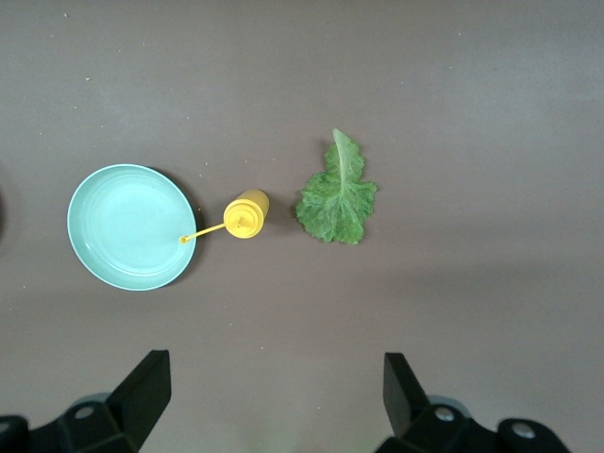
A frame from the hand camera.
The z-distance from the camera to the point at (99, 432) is ten centimetres.
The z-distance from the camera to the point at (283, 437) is sixty-six centimetres.
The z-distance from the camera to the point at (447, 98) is fifty-three centimetres.
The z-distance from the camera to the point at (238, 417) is sixty-five centimetres.
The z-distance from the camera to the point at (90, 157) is fifty-six centimetres.
